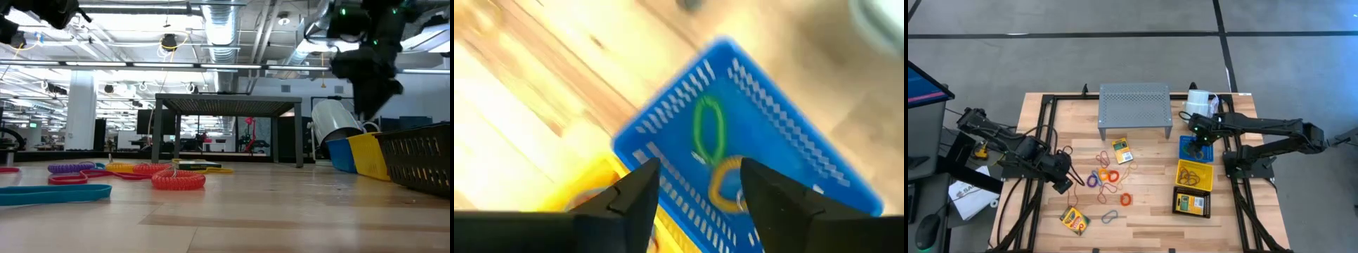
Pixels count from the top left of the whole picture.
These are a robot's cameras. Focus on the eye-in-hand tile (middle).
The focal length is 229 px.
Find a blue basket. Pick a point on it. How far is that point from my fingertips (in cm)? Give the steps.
Where the fingertips would meet: at (701, 166), depth ≈ 10.9 cm
Blue basket: at (784, 120), depth ≈ 16.4 cm
Ahead = object depth − fingertip depth = 16.4 − 10.9 = 5.5 cm
Right of the fingertips ≈ 6.6 cm
Down from the fingertips ≈ -2.4 cm
Total distance = √(ahead² + right² + down²) = √(5.5² + 6.6² + (-2.4)²) = 8.9 cm
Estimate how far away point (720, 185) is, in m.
0.213
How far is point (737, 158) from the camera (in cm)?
20.7
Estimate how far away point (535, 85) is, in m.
0.238
